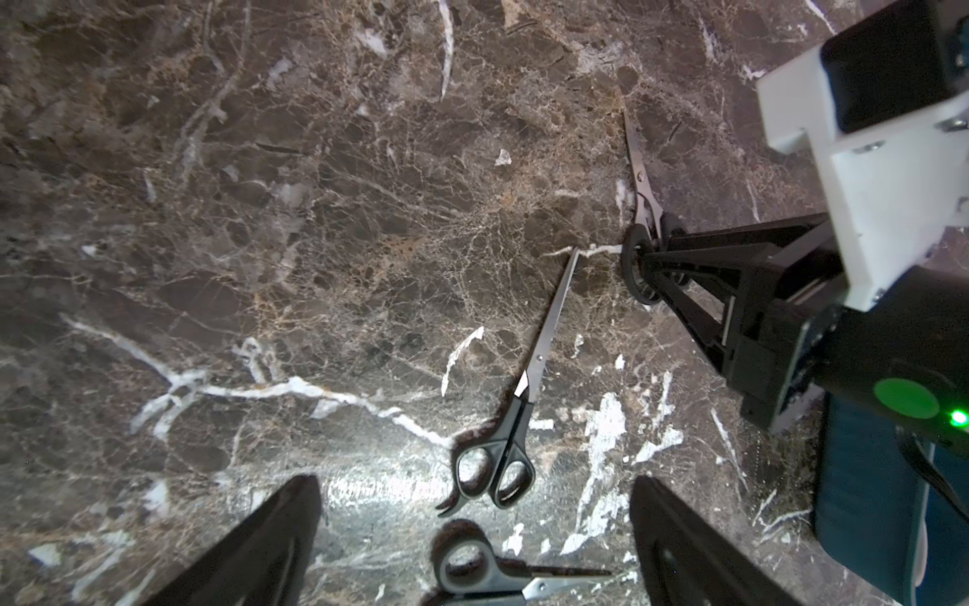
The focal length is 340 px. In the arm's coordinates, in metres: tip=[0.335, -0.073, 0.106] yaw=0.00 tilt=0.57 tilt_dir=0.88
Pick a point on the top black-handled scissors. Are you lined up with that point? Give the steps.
Top black-handled scissors: at (502, 445)
Going straight down, the gripper lands at: (408, 395)
Offset right in the picture ≈ 0.052 m
Offset up in the picture ≈ -0.030 m
Picture right, in the arm's axes = (cos(yaw), sin(yaw)) = (cos(0.00), sin(0.00)) = (1.000, 0.000)
Picture up, in the arm's axes = (-sin(yaw), cos(yaw)) = (0.000, 1.000)
Move = offset right · picture right + offset up · picture up = 0.052 · (1.000, 0.000) + (-0.030) · (0.000, 1.000) = (0.052, -0.030) m
Target = tip + move = (0.335, -0.073) + (0.052, -0.030) = (0.387, -0.103) m
Distance to move = √(0.052² + (-0.030)²) = 0.060 m
Lined up (within 0.02 m)? 0.060 ≥ 0.02, so no
